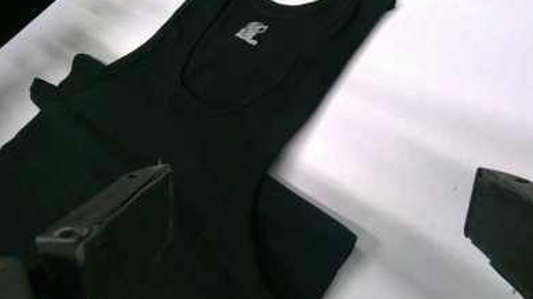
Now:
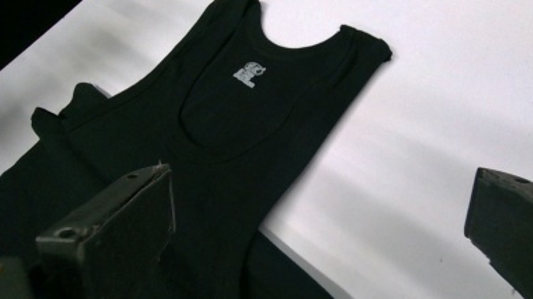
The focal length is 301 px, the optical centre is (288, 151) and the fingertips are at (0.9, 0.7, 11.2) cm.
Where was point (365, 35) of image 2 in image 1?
out of view
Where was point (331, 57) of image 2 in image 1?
[333, 10]
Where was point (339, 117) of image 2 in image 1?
[346, 62]
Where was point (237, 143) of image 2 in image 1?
[242, 96]
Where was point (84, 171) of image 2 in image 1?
[86, 134]
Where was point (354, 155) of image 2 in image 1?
[362, 98]
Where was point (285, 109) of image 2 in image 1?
[289, 61]
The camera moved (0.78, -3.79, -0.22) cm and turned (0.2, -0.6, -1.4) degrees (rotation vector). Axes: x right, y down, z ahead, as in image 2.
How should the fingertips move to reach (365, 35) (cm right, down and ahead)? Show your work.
Same point in image 1: out of view, so can't triangulate
Depth ≈ 25.3 cm
Right of the camera ≈ 6.5 cm
Down from the camera ≈ -9.9 cm
From the fingertips = (right, down, depth) − fingertips = (6.5, -9.9, 25.3) − (0.9, 0.7, 11.2) = (5.6, -10.6, 14.1) cm
Between the fingers? no
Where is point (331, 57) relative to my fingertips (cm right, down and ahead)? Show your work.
Same point in image 1: (333, 10)
Lens distortion: small
With the camera's turn undone = (333, 10) rotated by (-0.2, 0.6, 1.4) degrees = (340, 12)
Parallax in y = 12 − 57 = -45 px
Pixels from centre = 12 − 151 = -139 px
Depth = (focal length × move down − pixels from centre × move ahead) / parallax = (301 × (-3.79) − (-139) × (-0.22)) / (-45) = (-1140.79 − 30.58) / (-45) = -1171.37 / (-45) = 26.0 cm
Right of the camera = (x − centre x) × depth / focal length = (331 − 288) × 26.0 / 301 = 3.7 cm
Down from the camera = (y − centre y) × depth / focal length = (57 − 151) × 26.0 / 301 = -8.1 cm
From the fingertips = (right, down, depth) − fingertips = (3.7, -8.1, 26.0) − (0.9, 0.7, 11.2) = (2.8, -8.8, 14.8) cm
Between the fingers? no
